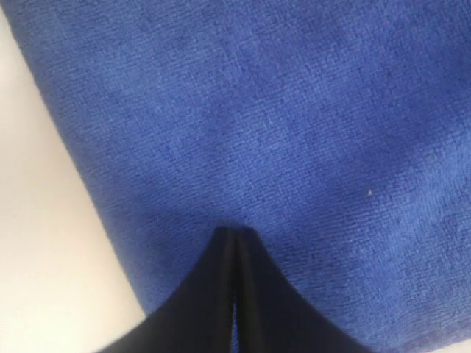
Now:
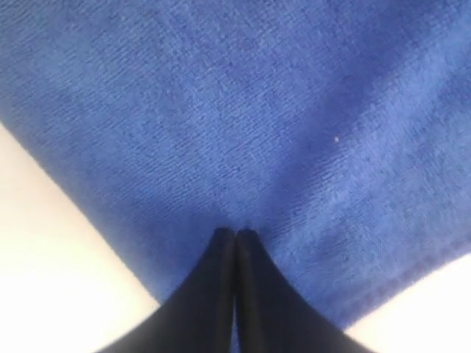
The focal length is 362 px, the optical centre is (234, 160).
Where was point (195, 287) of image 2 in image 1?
on the gripper
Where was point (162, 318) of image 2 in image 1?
on the gripper
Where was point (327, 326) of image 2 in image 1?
on the gripper
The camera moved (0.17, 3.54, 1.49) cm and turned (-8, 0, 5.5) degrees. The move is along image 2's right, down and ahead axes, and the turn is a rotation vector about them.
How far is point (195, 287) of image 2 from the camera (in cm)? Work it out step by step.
Match in image 1: it moves with the camera, so can't triangulate
Estimated depth ~ 8.1 cm
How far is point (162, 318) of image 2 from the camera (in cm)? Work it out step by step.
Match in image 1: it moves with the camera, so can't triangulate
Estimated depth ~ 6.8 cm
